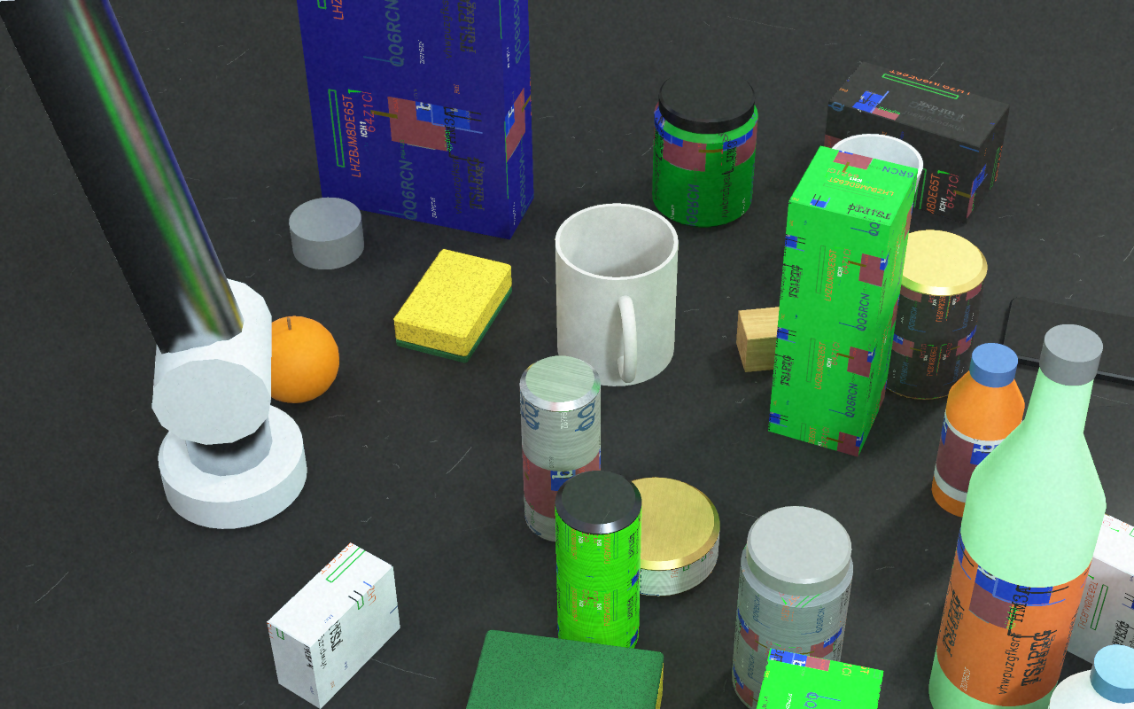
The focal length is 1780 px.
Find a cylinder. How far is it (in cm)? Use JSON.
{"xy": [326, 233], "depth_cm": 144.8}
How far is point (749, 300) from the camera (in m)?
1.425
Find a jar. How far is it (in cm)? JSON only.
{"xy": [704, 147], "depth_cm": 143.3}
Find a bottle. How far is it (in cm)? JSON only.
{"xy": [975, 422], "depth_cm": 118.8}
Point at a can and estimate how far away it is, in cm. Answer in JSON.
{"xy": [598, 558], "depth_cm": 108.0}
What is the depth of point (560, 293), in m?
1.328
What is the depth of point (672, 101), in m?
1.441
